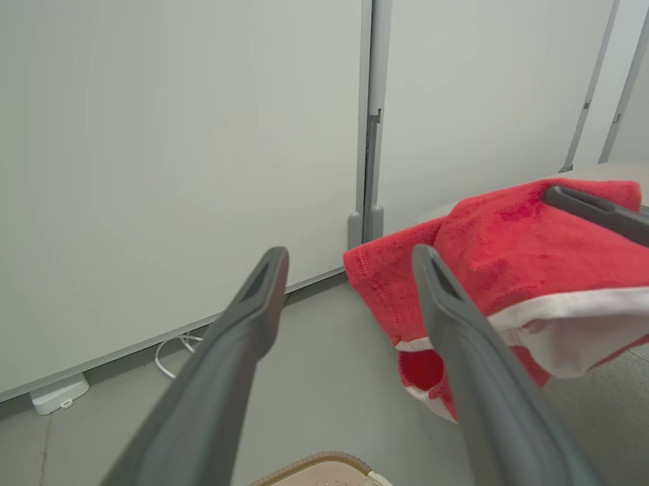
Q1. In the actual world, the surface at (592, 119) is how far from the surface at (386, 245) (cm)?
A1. 153.8 cm.

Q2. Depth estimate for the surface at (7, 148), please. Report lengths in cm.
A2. 49.8 cm.

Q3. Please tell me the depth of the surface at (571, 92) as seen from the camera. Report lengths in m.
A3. 1.128 m.

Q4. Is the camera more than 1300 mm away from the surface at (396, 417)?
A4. Nope.

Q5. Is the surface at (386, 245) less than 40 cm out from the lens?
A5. Yep.

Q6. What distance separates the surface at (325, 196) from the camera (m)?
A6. 0.819 m.

